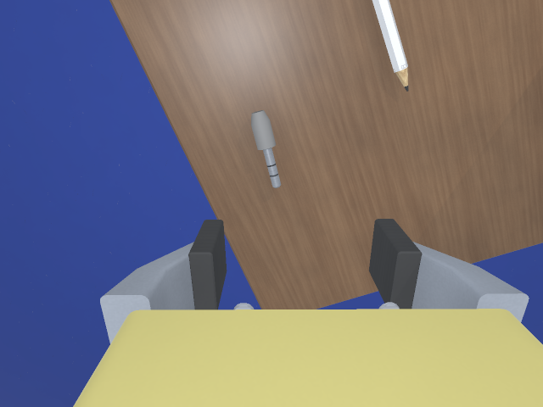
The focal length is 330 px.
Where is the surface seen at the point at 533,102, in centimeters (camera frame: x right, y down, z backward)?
(17.5, -6.8, -21.8)

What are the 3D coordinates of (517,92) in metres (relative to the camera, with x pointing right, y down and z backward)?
(0.163, -0.073, -0.217)

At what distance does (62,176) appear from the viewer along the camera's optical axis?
1085 mm

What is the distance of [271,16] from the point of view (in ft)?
0.67

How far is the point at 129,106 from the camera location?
996 mm

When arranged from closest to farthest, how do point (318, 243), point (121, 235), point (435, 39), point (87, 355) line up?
point (435, 39) < point (318, 243) < point (121, 235) < point (87, 355)

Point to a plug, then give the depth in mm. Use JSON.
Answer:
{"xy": [265, 142], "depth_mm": 220}

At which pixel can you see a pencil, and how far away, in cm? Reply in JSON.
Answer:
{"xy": [392, 40], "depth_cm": 19.9}

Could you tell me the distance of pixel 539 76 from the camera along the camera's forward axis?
0.21 meters

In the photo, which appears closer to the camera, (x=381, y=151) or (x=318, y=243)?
(x=381, y=151)

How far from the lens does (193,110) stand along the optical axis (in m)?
0.23

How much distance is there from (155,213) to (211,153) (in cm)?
95.9

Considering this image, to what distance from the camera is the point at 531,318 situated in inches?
49.10

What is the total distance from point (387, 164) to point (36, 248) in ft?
4.43

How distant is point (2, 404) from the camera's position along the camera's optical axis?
1.50m

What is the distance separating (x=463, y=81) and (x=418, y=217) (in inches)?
3.88

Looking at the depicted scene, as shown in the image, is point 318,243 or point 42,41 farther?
point 42,41

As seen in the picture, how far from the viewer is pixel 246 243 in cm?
26.3

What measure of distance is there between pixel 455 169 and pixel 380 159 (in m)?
0.06
